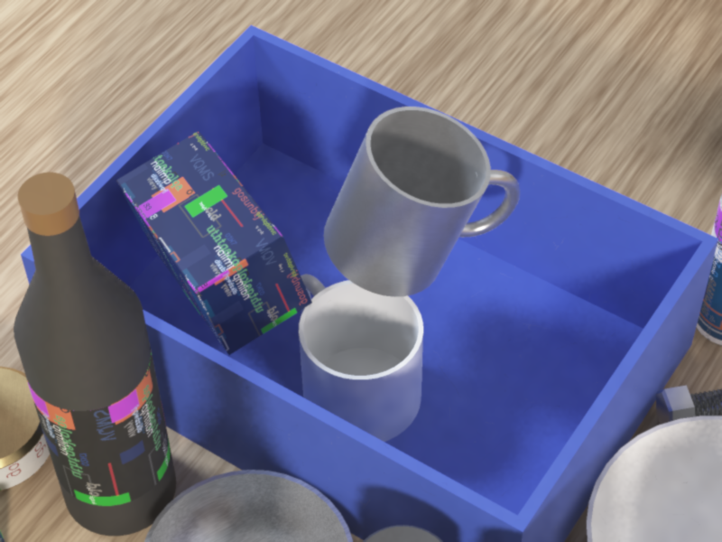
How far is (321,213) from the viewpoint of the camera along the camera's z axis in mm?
1229

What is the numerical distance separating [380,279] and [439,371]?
0.11m

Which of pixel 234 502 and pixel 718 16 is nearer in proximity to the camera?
pixel 234 502

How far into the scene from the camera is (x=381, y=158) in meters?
1.08

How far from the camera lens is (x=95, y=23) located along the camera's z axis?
4.488 ft

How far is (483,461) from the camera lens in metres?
1.09

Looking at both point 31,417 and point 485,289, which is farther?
point 485,289

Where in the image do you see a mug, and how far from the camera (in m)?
(362, 347), 1.145 m

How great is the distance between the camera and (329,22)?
136.5cm

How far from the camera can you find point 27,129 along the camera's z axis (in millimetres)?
1292

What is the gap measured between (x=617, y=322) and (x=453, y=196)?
170 millimetres

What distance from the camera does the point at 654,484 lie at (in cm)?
106.4

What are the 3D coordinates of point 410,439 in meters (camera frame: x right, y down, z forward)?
(0.034, 0.116, 1.101)

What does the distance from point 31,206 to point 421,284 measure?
0.32 m

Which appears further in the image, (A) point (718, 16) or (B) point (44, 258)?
(A) point (718, 16)

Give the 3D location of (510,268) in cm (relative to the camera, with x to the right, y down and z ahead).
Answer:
(11.1, -0.2, 119.3)

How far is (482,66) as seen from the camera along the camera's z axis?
1.33 meters

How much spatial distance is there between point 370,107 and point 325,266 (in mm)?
125
